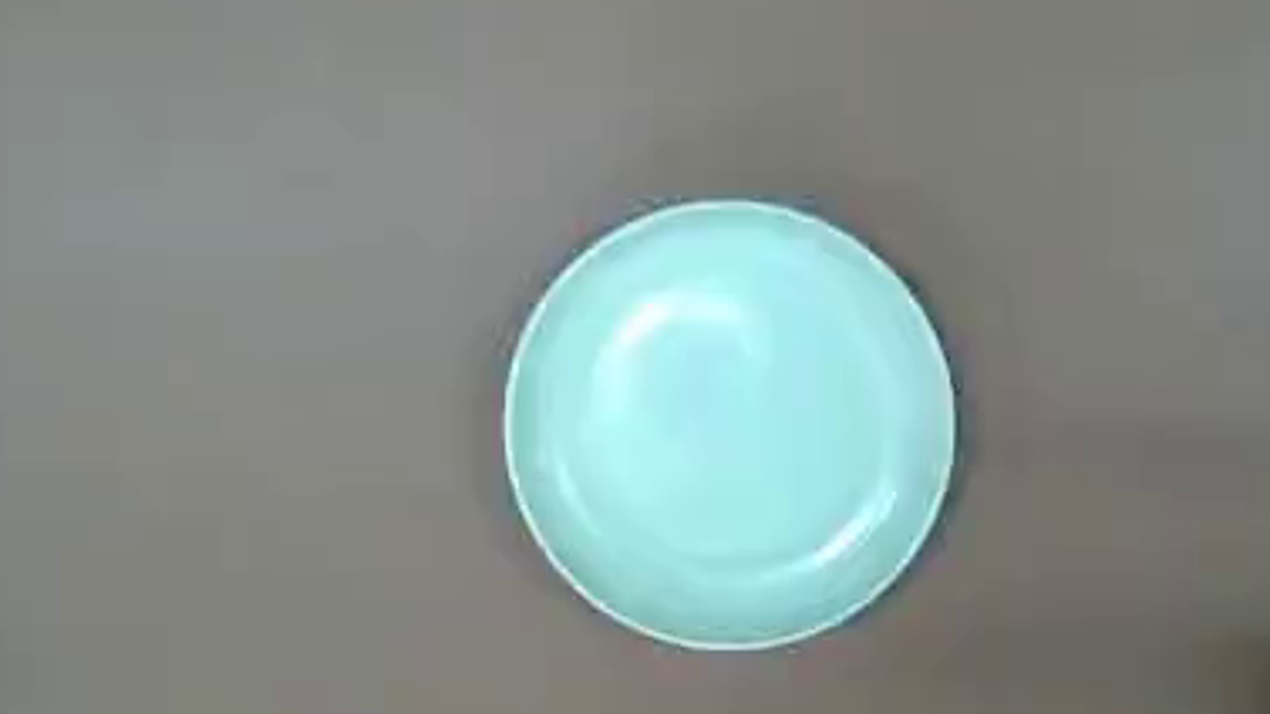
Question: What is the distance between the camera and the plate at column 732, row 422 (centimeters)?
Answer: Maybe 59.4 cm.

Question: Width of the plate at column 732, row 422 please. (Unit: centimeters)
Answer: That'd be about 20.2 cm.

